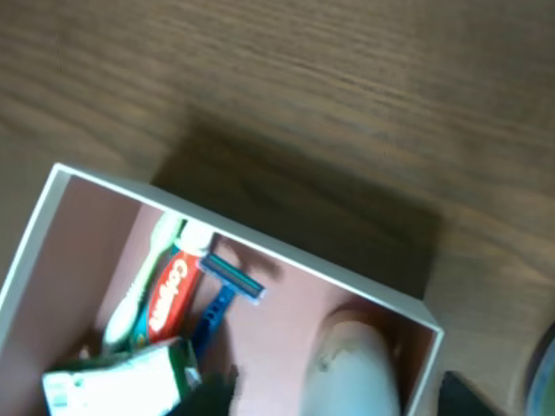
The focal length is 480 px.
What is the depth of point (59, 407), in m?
0.269
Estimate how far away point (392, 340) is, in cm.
28.5
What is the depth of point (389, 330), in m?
0.285
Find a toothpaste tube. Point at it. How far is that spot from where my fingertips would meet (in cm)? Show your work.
Where the fingertips would meet: pixel (330, 410), depth ≈ 9.5 cm
Toothpaste tube: pixel (158, 320), depth ≈ 28.5 cm
Forward = object depth − fingertip depth = 28.5 − 9.5 = 19.0 cm
Right of the fingertips ≈ -10.4 cm
Down from the fingertips ≈ 1.6 cm
Distance = √(forward² + right² + down²) = √(19.0² + (-10.4)² + 1.6²) = 21.7 cm
